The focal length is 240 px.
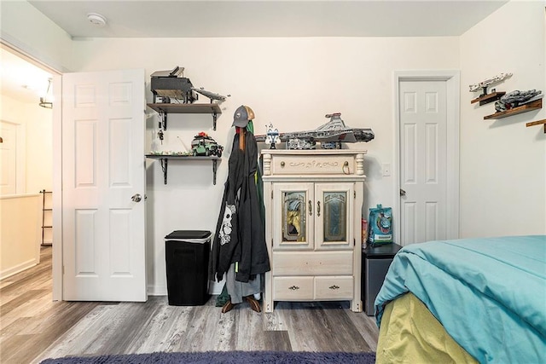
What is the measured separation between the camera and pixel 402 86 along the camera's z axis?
238 cm

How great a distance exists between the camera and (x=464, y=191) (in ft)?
7.63

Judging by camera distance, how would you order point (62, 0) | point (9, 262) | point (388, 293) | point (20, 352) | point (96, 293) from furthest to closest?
point (9, 262), point (96, 293), point (62, 0), point (20, 352), point (388, 293)

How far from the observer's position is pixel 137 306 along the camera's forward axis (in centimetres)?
210

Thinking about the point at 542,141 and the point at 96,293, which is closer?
the point at 542,141

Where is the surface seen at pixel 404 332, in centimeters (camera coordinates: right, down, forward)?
(57, 65, 104)

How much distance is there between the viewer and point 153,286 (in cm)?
230

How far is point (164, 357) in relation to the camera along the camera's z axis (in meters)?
1.47

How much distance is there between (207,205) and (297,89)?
4.65 ft

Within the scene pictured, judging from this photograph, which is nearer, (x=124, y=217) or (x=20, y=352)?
(x=20, y=352)

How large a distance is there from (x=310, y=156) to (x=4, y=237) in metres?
3.67

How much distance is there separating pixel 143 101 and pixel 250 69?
102cm

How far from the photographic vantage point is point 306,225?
6.39 ft

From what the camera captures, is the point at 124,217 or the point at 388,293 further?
the point at 124,217

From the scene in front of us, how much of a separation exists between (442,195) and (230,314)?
2310 mm

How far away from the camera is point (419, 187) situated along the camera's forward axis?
95.3 inches

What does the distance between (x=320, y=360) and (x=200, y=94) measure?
7.30 ft

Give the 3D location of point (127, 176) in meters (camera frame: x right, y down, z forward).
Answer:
(-1.31, -0.05, 2.17)

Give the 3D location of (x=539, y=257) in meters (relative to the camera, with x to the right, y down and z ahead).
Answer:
(0.94, 0.26, 0.84)

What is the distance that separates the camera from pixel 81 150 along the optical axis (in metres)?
2.19

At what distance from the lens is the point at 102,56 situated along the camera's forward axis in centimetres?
230

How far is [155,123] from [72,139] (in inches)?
28.4

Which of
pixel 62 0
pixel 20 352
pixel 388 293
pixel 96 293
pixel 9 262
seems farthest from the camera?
pixel 9 262
